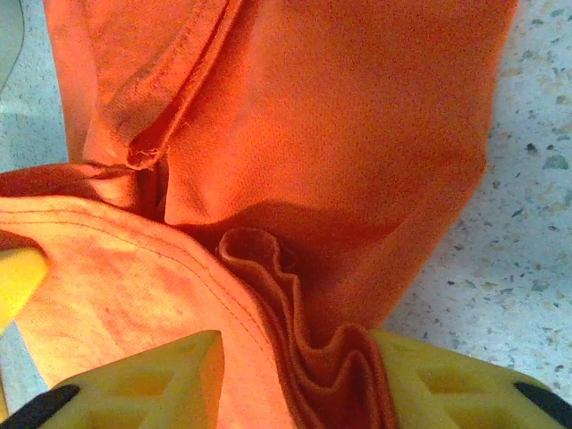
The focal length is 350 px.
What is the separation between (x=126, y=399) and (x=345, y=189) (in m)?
0.08

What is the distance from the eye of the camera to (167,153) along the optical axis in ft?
0.46

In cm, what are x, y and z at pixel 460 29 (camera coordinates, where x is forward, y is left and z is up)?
(9.7, -4.8, 5.3)

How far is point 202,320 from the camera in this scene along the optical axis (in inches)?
5.69

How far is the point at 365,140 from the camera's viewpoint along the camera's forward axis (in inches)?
4.33

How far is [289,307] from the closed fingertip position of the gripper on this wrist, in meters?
0.02

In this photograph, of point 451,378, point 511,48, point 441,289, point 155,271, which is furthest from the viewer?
point 155,271

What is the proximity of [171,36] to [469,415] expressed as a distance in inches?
6.23

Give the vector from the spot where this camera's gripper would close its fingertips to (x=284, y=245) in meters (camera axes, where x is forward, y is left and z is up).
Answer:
(0.036, 0.002, 0.025)

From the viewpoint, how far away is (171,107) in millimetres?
132

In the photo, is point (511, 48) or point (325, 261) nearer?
point (511, 48)

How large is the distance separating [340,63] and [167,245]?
9.7cm

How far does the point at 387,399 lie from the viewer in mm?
73

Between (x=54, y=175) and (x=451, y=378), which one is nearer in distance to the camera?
(x=451, y=378)

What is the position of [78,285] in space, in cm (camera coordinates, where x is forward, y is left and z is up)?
(17.6, 10.6, -3.4)

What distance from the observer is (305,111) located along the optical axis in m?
0.12

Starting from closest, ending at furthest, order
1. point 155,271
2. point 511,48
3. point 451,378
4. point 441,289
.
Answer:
point 451,378 → point 511,48 → point 441,289 → point 155,271

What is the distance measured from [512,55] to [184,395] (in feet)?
0.38

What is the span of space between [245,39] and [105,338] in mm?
157

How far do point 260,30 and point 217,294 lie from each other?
0.308 feet

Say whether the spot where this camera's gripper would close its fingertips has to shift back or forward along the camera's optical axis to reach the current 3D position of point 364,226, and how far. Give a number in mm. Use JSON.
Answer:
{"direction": "forward", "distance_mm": 23}

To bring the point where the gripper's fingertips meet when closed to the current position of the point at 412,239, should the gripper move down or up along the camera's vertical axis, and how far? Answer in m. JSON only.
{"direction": "up", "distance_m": 0.028}

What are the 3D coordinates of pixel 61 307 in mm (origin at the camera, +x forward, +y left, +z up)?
(185, 121, -48)

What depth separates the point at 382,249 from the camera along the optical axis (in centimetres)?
11.0

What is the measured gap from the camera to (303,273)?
126 millimetres

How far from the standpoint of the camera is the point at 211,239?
0.460ft

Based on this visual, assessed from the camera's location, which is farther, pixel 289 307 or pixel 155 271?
pixel 155 271
